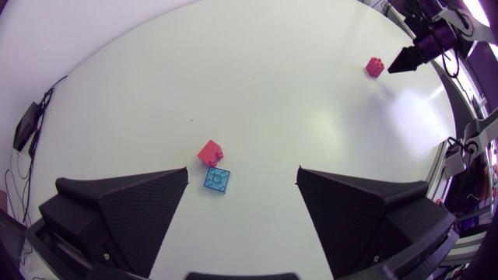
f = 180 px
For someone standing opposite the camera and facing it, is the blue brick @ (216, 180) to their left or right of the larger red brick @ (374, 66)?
right

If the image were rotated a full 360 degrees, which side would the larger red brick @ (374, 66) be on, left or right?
right

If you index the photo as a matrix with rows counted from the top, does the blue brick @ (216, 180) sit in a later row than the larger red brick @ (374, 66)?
yes

